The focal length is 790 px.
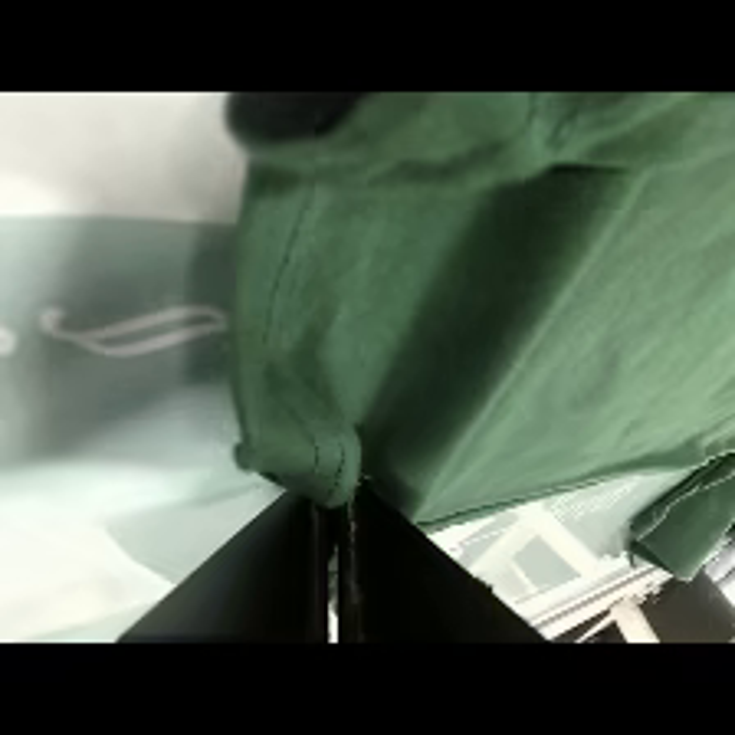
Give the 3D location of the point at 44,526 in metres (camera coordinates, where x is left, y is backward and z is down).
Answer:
(0.052, -0.137, 0.026)

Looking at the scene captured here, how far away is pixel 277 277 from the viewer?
0.115 meters

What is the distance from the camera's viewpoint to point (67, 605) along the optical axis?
16.4 centimetres

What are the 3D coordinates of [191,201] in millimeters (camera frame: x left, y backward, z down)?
(19, -99, -22)

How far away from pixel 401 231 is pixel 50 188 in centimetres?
5.8

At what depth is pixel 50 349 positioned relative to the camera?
106mm

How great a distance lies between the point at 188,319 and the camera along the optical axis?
115 millimetres

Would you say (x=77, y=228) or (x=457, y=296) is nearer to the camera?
(x=77, y=228)

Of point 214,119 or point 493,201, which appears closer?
point 214,119

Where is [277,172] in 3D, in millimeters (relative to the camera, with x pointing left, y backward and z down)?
(8, -102, -27)

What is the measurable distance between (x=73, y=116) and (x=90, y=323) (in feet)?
0.102

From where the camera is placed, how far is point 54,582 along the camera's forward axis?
154 mm

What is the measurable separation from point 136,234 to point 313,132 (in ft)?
0.084

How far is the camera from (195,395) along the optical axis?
129 mm

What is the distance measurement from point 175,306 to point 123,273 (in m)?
0.011

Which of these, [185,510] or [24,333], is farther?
[185,510]

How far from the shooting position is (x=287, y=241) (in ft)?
0.364

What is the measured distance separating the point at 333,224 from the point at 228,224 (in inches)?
0.67

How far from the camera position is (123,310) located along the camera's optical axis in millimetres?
107

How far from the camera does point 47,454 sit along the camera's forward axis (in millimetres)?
122

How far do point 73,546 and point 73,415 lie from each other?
1.56 inches
